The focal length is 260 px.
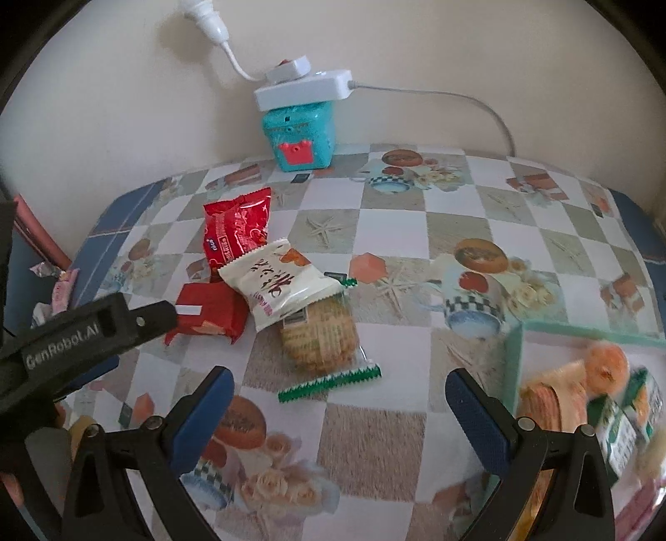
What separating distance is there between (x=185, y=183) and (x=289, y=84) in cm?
26.3

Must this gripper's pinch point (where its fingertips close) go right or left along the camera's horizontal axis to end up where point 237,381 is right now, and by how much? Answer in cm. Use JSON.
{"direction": "left", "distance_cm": 7.7}

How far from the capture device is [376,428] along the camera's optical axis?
0.147 metres

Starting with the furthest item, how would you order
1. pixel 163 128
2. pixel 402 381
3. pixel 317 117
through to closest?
pixel 163 128
pixel 317 117
pixel 402 381

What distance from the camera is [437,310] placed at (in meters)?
0.182

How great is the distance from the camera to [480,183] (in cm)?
25.4

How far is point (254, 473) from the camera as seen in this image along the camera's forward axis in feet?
0.451

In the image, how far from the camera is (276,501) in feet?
0.412

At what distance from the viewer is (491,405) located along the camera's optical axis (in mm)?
72

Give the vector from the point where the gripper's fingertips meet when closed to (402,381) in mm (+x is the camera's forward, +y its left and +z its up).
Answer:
(31, -42, -22)

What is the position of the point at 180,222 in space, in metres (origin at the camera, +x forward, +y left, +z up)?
(0.303, 0.223, 0.101)

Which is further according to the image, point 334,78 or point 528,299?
point 334,78

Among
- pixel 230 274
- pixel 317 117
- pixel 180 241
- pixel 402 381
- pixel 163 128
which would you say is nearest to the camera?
pixel 402 381

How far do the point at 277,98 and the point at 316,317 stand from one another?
10.16 inches

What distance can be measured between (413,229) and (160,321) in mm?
216

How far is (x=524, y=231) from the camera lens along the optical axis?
20.8 cm

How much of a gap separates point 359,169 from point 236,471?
33.7cm

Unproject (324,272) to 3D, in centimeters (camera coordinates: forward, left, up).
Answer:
(21.5, 1.1, 1.7)

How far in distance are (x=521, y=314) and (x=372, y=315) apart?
4.88 inches

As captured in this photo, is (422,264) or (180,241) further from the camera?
(180,241)

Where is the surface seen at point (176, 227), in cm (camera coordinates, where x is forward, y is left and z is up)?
(29.8, 22.4, 9.2)

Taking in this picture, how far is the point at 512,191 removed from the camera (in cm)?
24.1

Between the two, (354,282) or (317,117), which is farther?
(317,117)

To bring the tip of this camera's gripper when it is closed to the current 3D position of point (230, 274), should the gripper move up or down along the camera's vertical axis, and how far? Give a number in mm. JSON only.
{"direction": "up", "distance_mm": 51}

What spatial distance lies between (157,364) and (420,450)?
0.761ft

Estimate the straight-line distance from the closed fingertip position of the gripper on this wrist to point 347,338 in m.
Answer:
0.034

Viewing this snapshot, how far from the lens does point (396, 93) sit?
0.834ft
